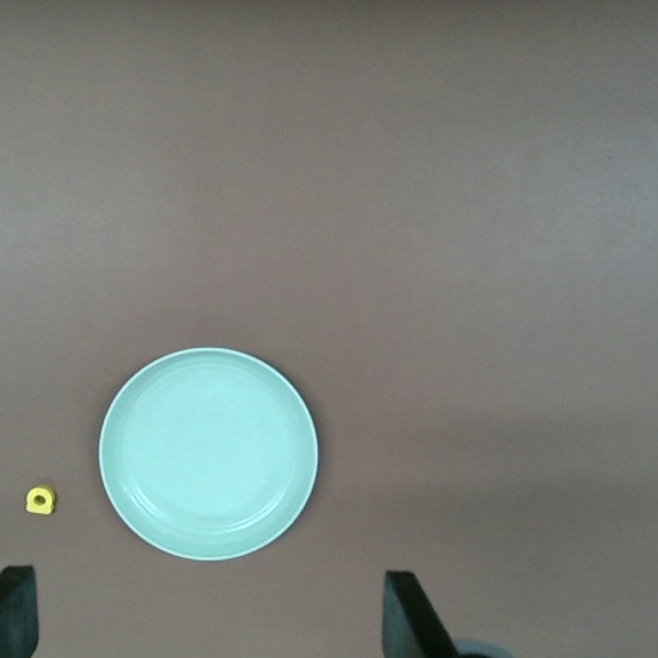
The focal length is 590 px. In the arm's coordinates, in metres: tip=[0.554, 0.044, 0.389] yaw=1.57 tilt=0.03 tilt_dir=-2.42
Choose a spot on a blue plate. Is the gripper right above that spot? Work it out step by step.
Blue plate: at (208, 451)
Where the gripper would land: (247, 394)
Offset right in the picture ≈ -0.038 m
Offset up in the picture ≈ -0.053 m
Picture right, in the arm's axes = (cos(yaw), sin(yaw)) = (cos(1.57), sin(1.57)) = (0.001, 1.000)
Picture up, in the arm's axes = (-sin(yaw), cos(yaw)) = (-1.000, 0.001)
Move = offset right × picture right + offset up × picture up = -0.038 × (0.001, 1.000) + (-0.053) × (-1.000, 0.001) = (0.053, -0.038) m
Goal = tip + move = (0.554, 0.044) + (0.053, -0.038) = (0.607, 0.006) m
Distance to move = √(0.053² + (-0.038)²) = 0.065 m
Lined up (within 0.02 m)? 0.065 ≥ 0.02, so no
